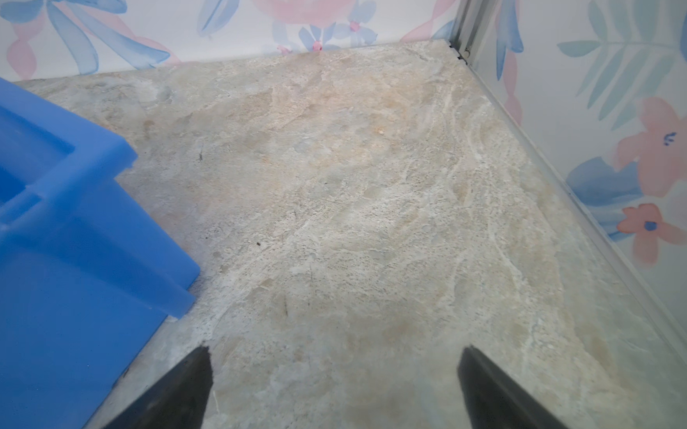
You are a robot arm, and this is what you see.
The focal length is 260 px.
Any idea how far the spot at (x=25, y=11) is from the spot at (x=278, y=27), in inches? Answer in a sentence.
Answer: The distance from the spot at (x=25, y=11) to the spot at (x=278, y=27) is 11.0 inches.
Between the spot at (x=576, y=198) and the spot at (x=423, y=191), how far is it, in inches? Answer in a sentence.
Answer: The actual distance between the spot at (x=423, y=191) and the spot at (x=576, y=198) is close to 7.5 inches.
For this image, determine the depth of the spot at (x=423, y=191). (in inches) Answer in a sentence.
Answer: Measured from the camera, the spot at (x=423, y=191) is 9.0 inches away.
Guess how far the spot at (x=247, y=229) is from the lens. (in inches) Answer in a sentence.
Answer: The distance between the camera and the spot at (x=247, y=229) comes out to 8.2 inches.
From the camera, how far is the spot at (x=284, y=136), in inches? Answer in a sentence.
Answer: Measured from the camera, the spot at (x=284, y=136) is 10.3 inches away.
